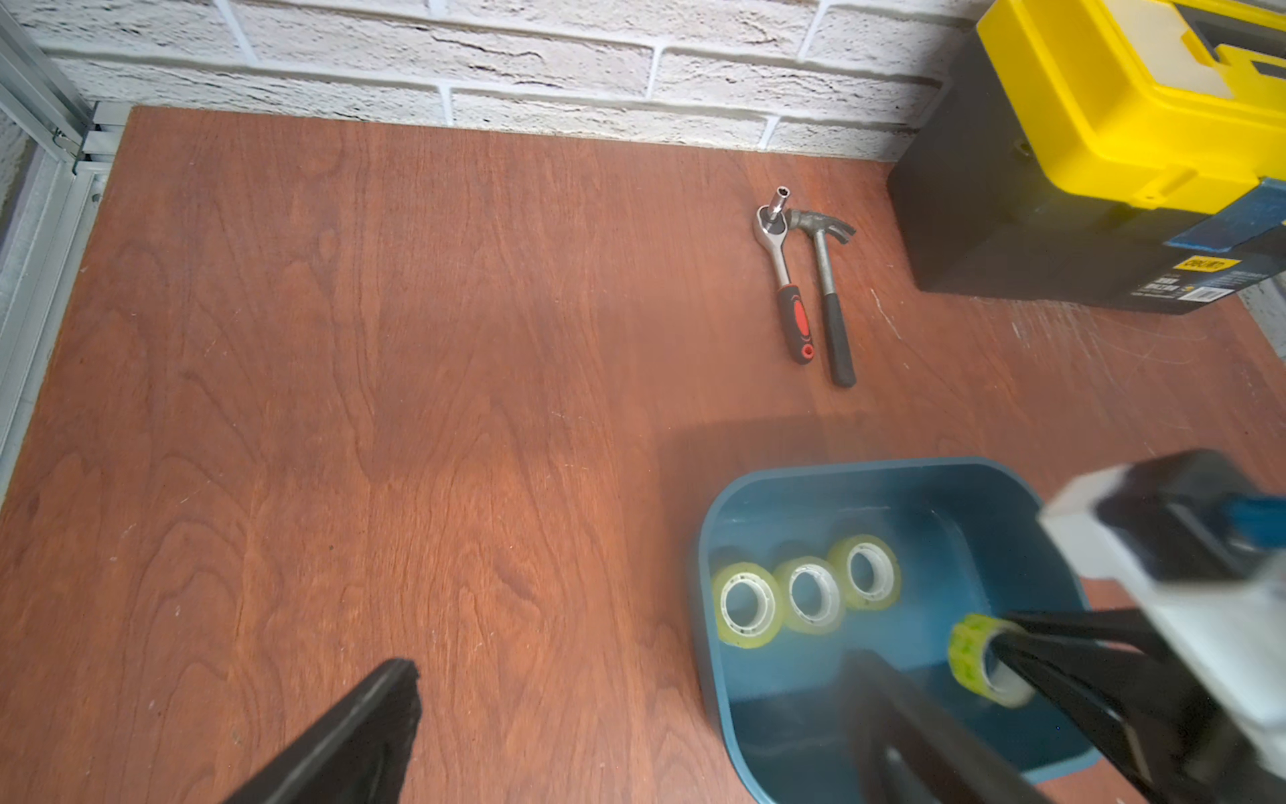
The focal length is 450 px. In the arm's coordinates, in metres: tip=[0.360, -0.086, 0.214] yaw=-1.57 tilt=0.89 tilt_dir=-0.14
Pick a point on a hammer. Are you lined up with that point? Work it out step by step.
Hammer: pixel (819, 224)
Where the gripper would land if lowered vertically: (577, 635)
Error right in the picture ~ 0.210 m
Error up in the picture ~ 0.329 m
Picture right, in the arm's axes = (cos(yaw), sin(yaw)) = (cos(-1.57), sin(-1.57)) = (0.001, -1.000)
Picture up, in the arm's axes = (-sin(yaw), cos(yaw)) = (1.000, 0.001)
Move = error right * picture right + error up * picture up = 0.210 * (0.001, -1.000) + 0.329 * (1.000, 0.001) = (0.329, -0.210) m
Target = tip + move = (0.360, -0.086) + (0.329, -0.210) = (0.689, -0.296) m
Distance to move = sqrt(0.329**2 + (-0.210)**2) = 0.390 m
Lined up (within 0.02 m)? 0.390 >= 0.02, so no
